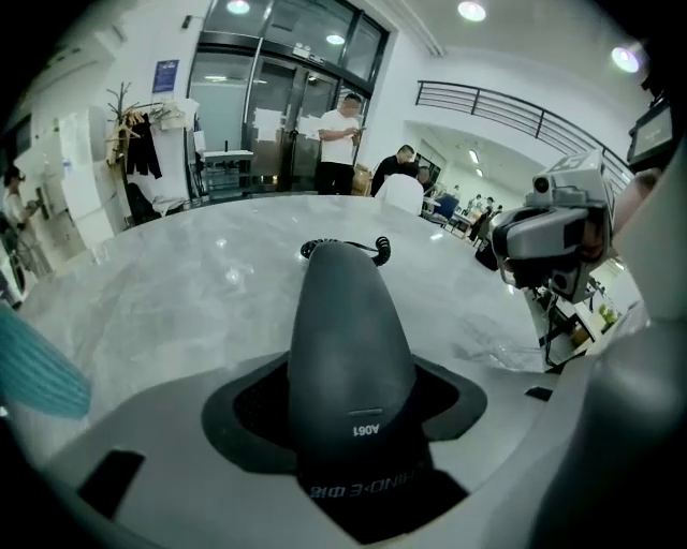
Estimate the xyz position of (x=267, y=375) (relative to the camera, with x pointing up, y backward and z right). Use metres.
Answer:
(-0.051, -0.068, -0.038)

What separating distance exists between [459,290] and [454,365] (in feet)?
0.496

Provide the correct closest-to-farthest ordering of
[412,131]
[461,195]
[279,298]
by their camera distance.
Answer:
[279,298], [412,131], [461,195]

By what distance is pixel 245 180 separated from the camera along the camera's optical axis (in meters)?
2.155

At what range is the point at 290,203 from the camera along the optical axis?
1.273ft

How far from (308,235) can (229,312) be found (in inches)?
7.21

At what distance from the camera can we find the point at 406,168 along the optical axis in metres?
1.575

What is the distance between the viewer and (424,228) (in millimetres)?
457

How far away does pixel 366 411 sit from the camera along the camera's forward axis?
62mm

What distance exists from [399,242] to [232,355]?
0.335m

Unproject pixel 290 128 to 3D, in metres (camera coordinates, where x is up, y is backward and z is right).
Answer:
(2.453, -2.111, -0.913)

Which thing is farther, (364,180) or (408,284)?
(364,180)

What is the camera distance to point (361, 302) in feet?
0.280

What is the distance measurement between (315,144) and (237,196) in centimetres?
167.5

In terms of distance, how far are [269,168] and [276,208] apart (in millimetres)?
2786

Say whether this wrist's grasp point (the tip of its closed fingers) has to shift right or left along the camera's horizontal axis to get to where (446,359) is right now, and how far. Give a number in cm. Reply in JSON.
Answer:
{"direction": "right", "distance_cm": 10.1}

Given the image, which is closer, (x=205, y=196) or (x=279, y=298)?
(x=279, y=298)

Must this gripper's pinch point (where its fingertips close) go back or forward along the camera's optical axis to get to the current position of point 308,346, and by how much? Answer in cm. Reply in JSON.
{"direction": "back", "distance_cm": 3.3}

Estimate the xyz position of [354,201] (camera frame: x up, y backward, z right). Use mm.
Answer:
(244, -519, 35)

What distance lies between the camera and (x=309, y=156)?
8.499ft

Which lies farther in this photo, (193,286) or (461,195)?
(461,195)

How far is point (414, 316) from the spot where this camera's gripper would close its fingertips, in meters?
0.107

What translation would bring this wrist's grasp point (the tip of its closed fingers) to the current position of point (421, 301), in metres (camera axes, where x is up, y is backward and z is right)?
(0.014, -0.096, 0.096)

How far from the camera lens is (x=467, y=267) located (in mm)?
322

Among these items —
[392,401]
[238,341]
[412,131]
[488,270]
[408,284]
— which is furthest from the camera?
[412,131]

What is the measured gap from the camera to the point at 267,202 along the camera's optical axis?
36.9cm

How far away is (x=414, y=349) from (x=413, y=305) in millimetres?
63
